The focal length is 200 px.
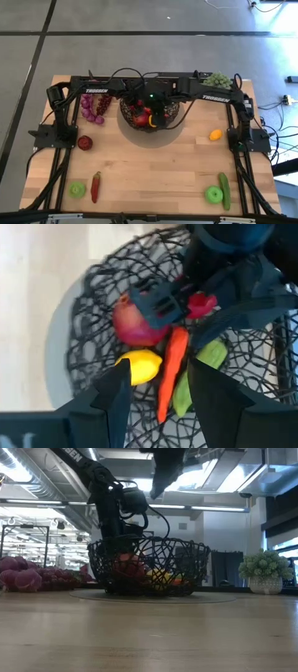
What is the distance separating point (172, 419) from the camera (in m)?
0.32

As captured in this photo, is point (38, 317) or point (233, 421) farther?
point (38, 317)

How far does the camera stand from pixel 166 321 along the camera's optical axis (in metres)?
0.21

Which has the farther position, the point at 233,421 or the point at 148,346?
the point at 148,346

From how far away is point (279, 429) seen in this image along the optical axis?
0.04 meters

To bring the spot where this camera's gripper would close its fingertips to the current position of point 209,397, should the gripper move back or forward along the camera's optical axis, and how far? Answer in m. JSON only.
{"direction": "back", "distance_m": 0.031}

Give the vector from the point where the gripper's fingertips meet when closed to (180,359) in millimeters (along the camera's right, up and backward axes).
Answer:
(37, -14, -164)

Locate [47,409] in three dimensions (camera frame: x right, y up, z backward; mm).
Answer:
(-158, -114, -302)

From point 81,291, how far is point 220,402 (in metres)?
0.30

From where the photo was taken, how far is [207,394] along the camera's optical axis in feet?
0.26

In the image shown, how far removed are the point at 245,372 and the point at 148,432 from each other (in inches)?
7.88

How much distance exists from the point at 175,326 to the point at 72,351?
0.17 m

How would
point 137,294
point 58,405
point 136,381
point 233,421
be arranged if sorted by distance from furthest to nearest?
point 58,405, point 136,381, point 137,294, point 233,421

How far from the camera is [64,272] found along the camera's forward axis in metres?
0.32

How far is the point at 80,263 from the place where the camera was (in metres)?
0.33

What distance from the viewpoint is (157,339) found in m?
0.26

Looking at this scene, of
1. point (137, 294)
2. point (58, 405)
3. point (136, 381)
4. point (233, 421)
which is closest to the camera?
point (233, 421)

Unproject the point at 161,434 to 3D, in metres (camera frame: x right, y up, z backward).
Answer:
(0.019, -0.152, -0.311)

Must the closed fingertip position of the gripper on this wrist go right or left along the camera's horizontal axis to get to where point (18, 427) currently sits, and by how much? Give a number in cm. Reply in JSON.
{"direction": "left", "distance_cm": 2.8}

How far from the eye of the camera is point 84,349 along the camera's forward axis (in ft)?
1.04

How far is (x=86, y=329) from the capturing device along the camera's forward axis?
12.49 inches

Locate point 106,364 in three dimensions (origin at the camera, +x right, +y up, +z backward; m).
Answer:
(-0.069, -0.046, -0.319)

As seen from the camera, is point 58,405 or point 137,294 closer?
point 137,294

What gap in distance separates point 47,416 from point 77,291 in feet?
1.05

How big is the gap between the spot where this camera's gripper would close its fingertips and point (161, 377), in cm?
18.9

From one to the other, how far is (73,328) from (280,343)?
369 millimetres

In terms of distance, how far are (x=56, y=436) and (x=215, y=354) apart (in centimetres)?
28.3
